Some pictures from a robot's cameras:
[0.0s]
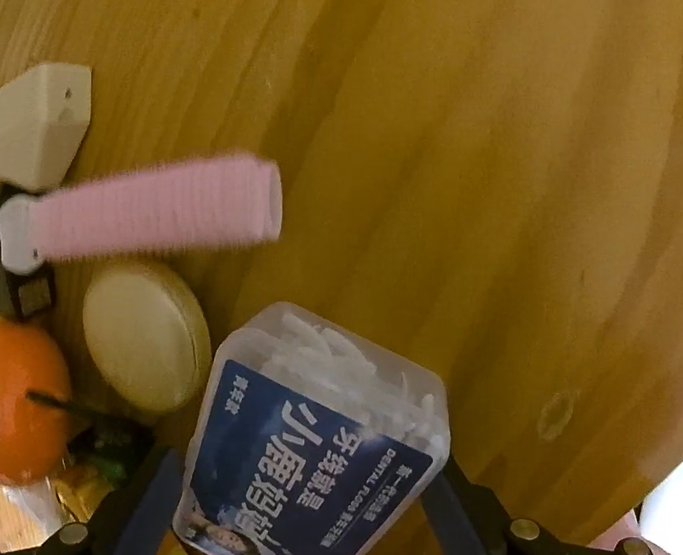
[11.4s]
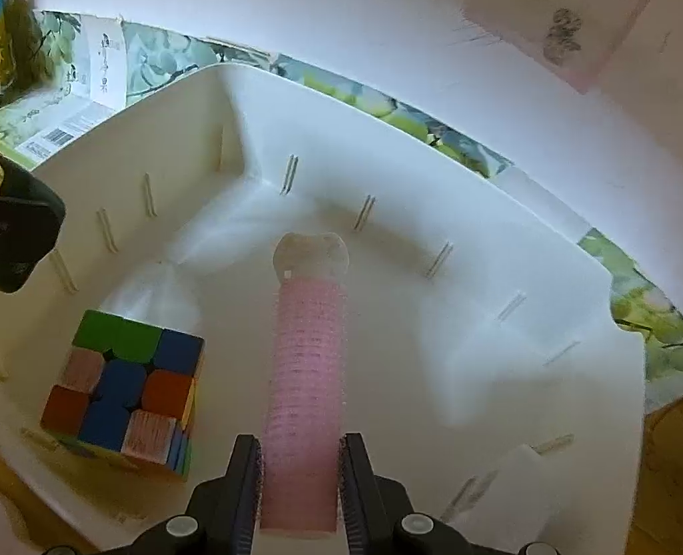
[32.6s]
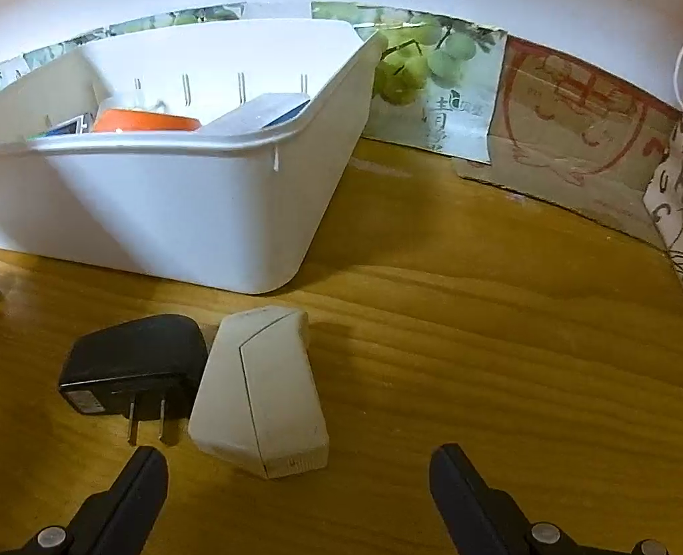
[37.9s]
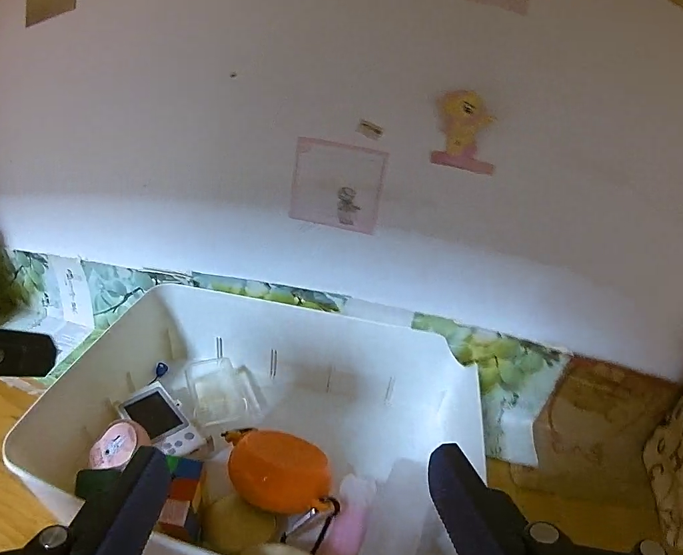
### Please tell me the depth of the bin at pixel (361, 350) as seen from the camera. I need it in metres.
0.374 metres

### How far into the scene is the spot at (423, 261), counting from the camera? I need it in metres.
0.335 metres

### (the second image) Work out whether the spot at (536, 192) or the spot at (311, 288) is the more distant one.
The spot at (536, 192)

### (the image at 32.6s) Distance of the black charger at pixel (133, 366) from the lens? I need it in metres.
0.131 metres

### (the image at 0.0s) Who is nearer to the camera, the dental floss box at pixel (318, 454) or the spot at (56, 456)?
The dental floss box at pixel (318, 454)

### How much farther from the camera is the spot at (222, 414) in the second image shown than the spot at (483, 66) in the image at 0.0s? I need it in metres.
0.101 metres

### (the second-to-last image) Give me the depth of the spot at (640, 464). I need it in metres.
0.136 metres

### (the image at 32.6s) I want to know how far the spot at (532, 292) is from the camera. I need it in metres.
0.205 metres

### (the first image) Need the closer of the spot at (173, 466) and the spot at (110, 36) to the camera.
The spot at (173, 466)

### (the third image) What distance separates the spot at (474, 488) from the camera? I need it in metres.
0.084 metres

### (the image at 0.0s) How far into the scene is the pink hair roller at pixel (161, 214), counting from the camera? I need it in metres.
0.101 metres

